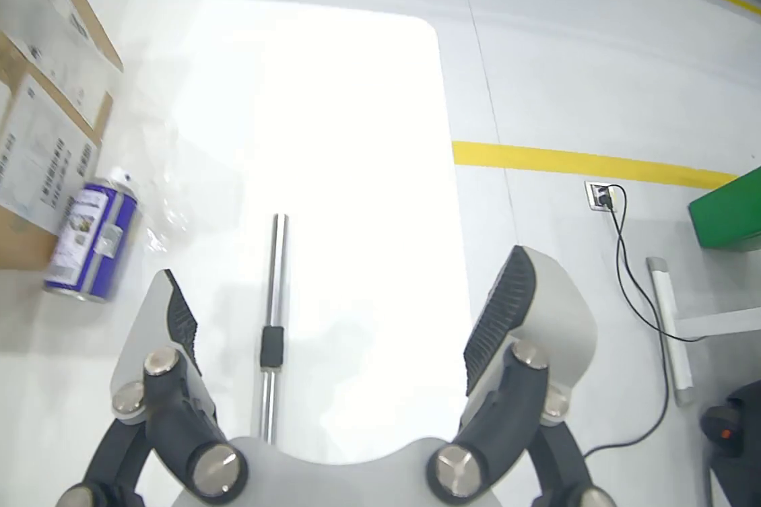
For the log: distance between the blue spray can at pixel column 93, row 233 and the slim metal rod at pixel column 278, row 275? 14.8 cm
